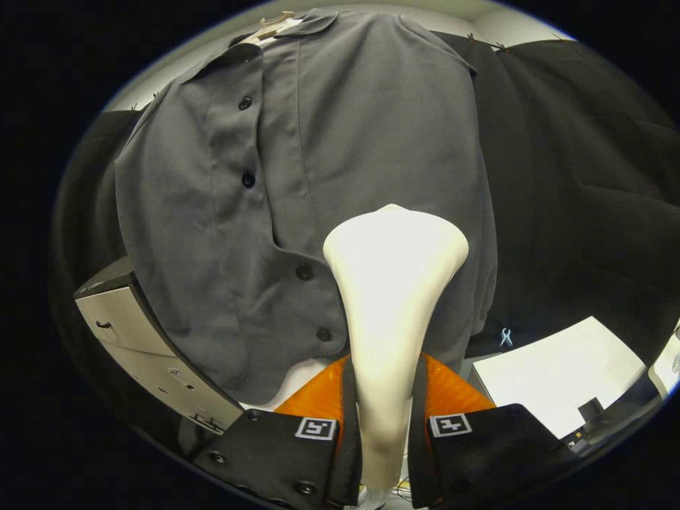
The garment steamer located at (392, 297) — depth? Give it in cm. Approximately 12.2 cm
Relative to the camera, is the spot at (321, 273) nearer than the spot at (498, 352)? Yes
What's the z-distance of the spot at (275, 185) from the camera? Give it in cm. Approximately 19.5 cm
